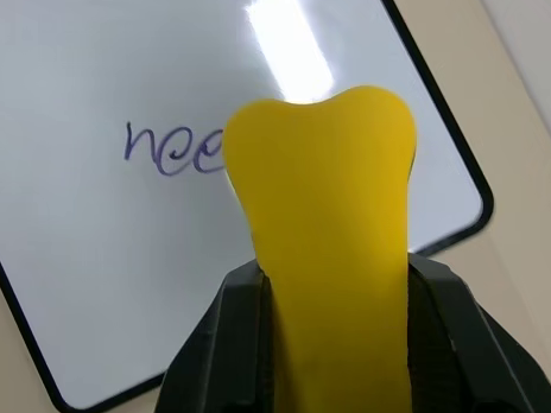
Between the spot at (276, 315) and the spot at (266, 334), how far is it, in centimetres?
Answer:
1.1 centimetres
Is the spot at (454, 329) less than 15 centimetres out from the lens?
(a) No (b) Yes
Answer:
b
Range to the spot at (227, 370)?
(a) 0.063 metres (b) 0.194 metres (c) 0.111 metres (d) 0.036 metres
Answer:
a
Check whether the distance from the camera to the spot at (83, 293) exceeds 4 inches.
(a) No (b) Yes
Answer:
b
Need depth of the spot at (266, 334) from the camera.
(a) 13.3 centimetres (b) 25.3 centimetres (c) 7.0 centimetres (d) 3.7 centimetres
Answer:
c
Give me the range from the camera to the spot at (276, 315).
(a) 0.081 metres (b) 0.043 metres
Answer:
a
